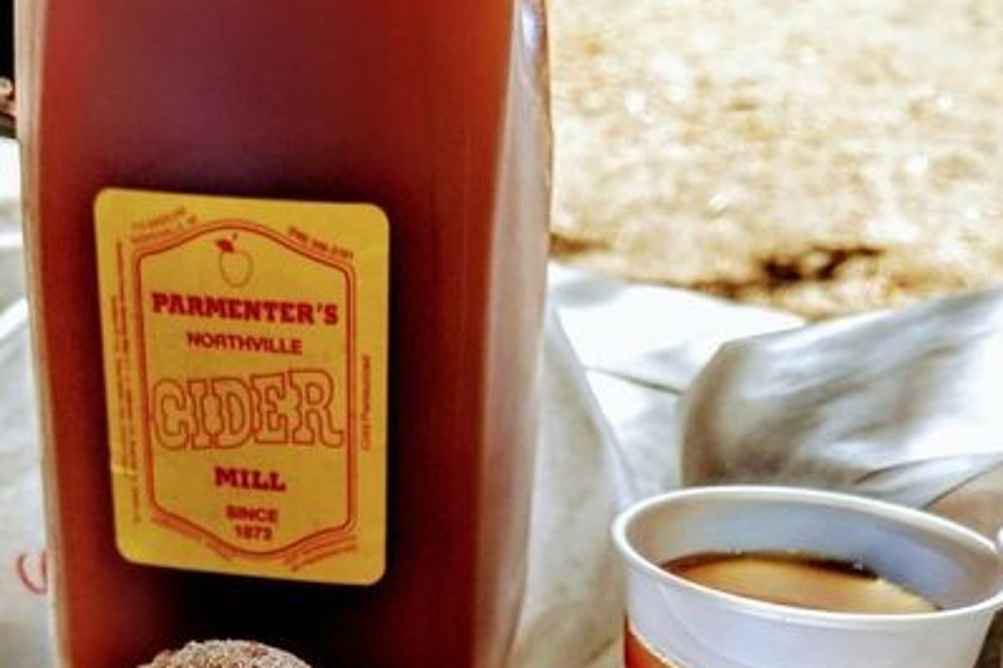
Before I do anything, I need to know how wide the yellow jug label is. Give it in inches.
About 2.2 inches.
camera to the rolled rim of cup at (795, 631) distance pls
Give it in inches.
About 19.3 inches.
